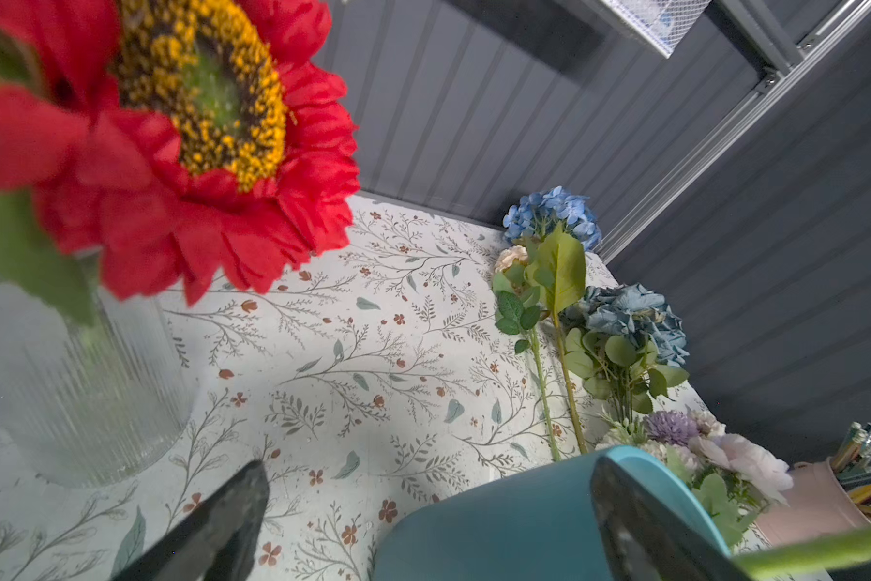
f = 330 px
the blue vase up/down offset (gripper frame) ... down: 6cm
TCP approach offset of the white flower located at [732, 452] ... 16cm
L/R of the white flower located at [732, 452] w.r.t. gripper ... right
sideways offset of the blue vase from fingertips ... right: 4cm
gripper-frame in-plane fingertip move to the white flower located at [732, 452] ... right: 32cm and down: 20cm
